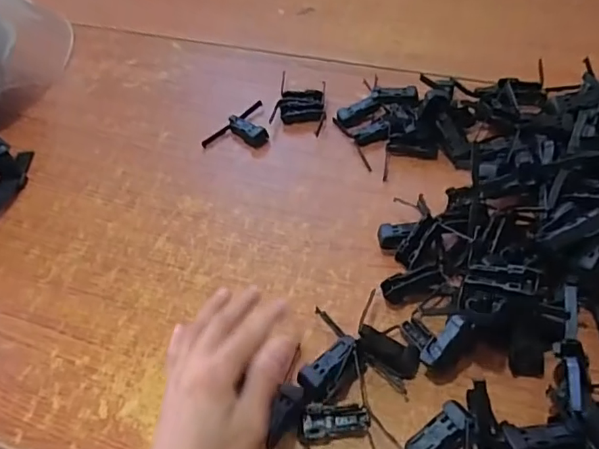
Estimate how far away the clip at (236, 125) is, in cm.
55.8
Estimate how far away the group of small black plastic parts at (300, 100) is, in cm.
57.9
